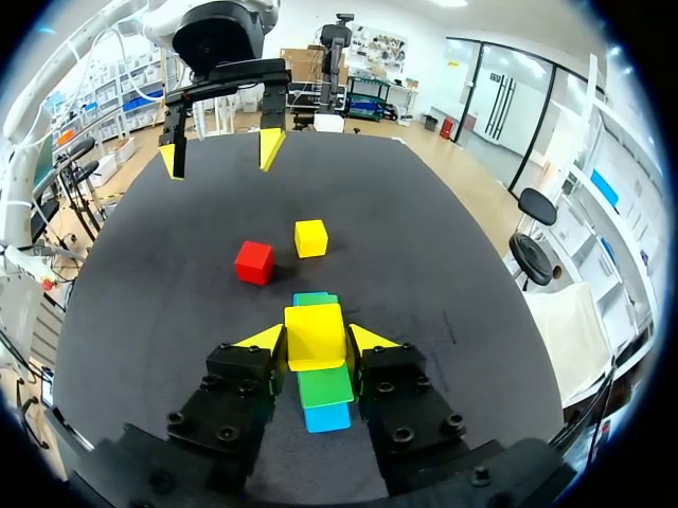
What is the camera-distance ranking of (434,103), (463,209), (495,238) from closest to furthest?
(463,209) < (495,238) < (434,103)

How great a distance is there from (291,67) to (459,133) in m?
3.26

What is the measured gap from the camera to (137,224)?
0.25 metres

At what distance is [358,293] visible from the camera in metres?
0.23

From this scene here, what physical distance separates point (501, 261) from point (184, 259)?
0.46m

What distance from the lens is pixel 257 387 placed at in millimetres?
60

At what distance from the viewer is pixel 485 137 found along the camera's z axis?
2898mm

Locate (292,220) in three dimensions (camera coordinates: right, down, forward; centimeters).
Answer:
(-4.2, -3.4, 29.3)

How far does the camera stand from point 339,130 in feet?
6.97

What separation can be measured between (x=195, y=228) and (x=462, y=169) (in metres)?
3.27

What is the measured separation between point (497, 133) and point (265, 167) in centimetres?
429.2

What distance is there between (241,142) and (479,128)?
14.419 feet

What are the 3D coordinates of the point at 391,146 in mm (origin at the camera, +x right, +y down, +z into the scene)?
(175, -263, 531)

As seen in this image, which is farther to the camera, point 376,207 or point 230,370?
point 376,207

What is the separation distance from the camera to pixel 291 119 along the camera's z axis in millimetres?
2841

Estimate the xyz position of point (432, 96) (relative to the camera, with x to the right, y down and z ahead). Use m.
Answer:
(2.280, -3.165, 3.551)

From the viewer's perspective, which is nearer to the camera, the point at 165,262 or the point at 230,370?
the point at 230,370

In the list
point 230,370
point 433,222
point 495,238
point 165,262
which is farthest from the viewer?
point 495,238

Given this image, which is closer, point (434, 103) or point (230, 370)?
point (230, 370)

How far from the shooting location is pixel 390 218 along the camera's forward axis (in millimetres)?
319

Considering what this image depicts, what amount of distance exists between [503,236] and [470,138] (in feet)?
8.92

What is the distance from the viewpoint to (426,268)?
0.26 m

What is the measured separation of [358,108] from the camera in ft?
10.73
